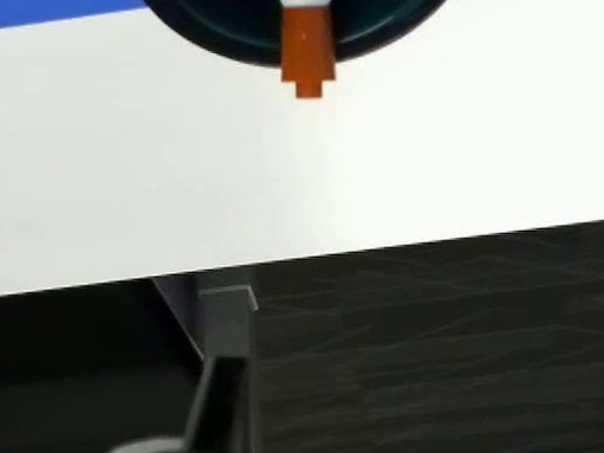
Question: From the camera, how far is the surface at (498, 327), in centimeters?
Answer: It's roughly 266.6 centimeters from the lens.

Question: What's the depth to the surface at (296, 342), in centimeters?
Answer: Its depth is about 268.5 centimeters.

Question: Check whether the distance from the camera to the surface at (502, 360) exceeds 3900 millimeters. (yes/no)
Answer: No

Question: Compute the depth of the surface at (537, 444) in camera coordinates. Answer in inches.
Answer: The camera is 145.2 inches from the surface at (537, 444).

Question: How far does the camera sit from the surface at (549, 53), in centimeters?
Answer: It's about 43.2 centimeters away.

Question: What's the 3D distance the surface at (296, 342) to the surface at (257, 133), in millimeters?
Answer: Around 2252 millimeters, point to point.

